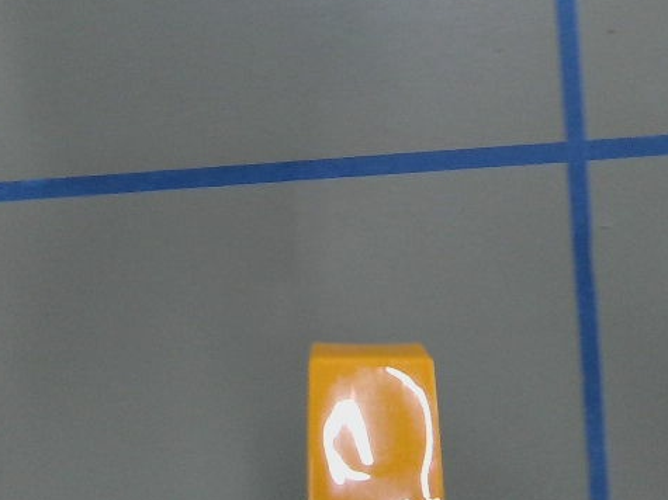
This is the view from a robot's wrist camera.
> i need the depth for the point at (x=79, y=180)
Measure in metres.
Approximately 0.318 m.
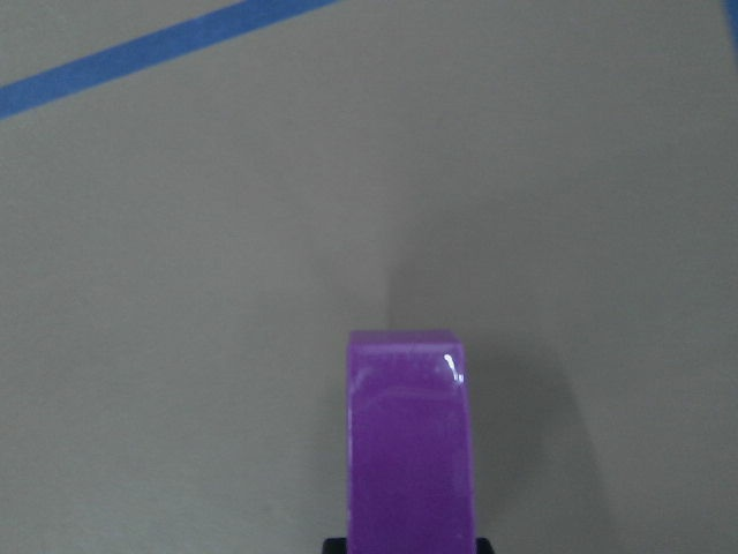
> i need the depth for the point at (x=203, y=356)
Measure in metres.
Approximately 0.195 m.
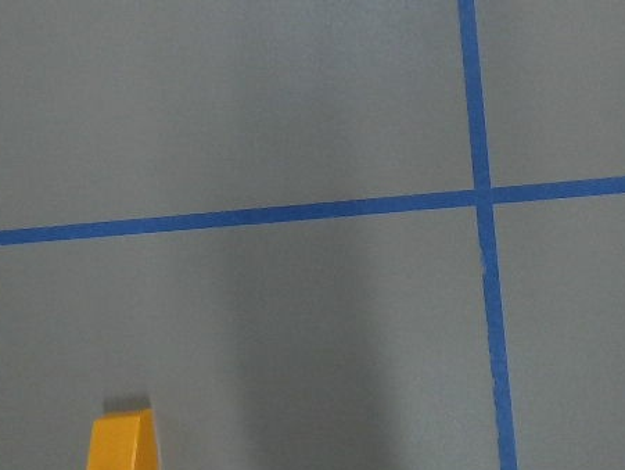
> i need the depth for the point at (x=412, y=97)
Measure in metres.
Approximately 0.393 m.
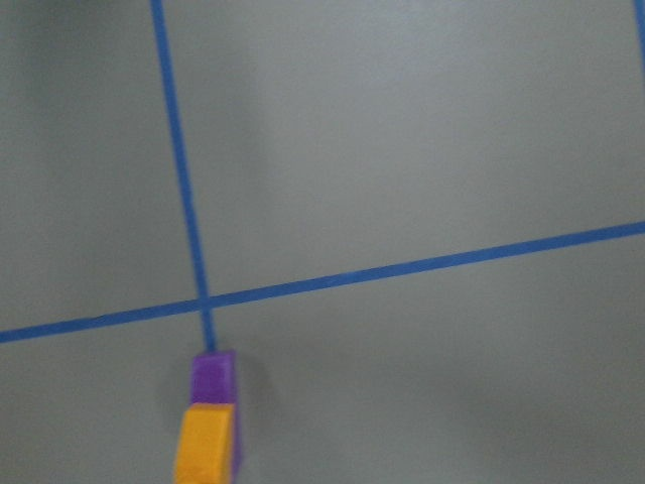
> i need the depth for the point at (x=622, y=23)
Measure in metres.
Approximately 0.381 m.
